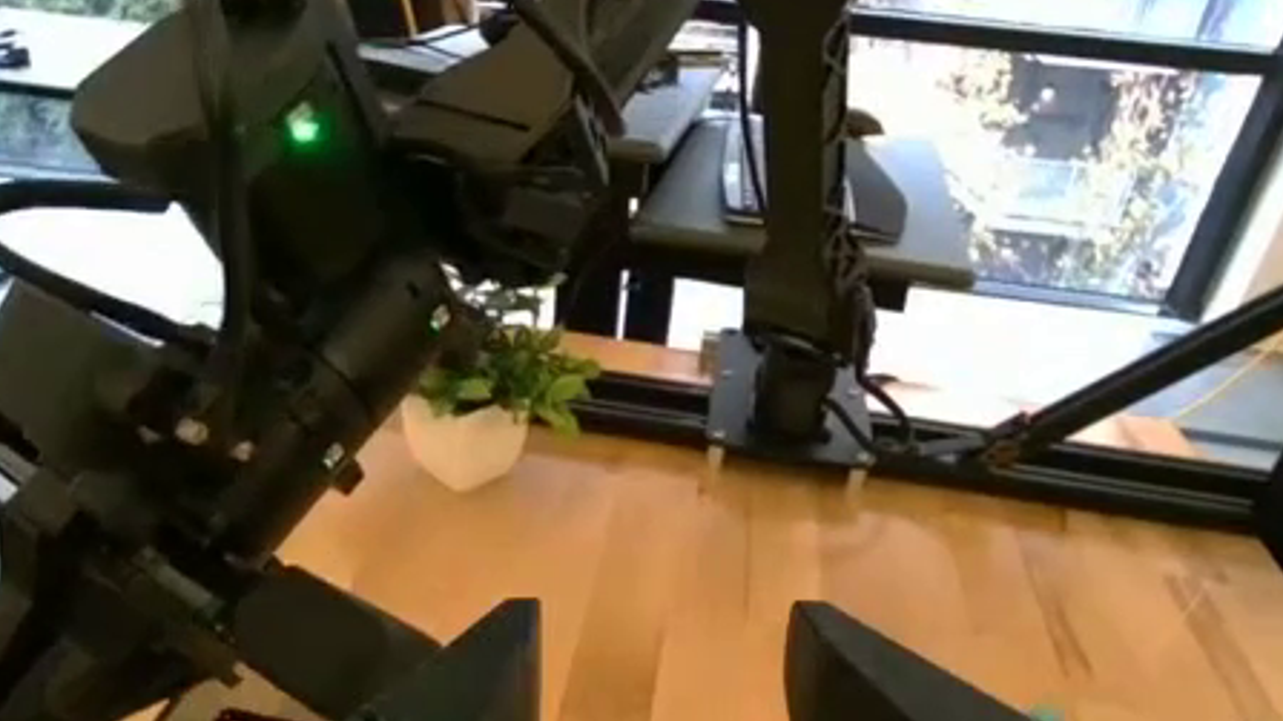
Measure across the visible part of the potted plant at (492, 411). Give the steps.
True span: about 12.7 cm
Opposite edges: (446, 485), (545, 330)
Span in the image = sqrt((545 - 446)^2 + (485 - 330)^2) = 184 px
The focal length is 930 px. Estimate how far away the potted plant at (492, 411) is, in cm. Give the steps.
Distance from the camera = focal length * true span / span in the image = 930 * 12.7 / 184 = 64.2 cm
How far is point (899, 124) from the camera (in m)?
3.14
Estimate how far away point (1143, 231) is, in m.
3.18
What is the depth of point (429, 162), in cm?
29.5
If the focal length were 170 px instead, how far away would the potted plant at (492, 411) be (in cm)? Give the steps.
Distance from the camera = focal length * true span / span in the image = 170 * 12.7 / 184 = 11.7 cm
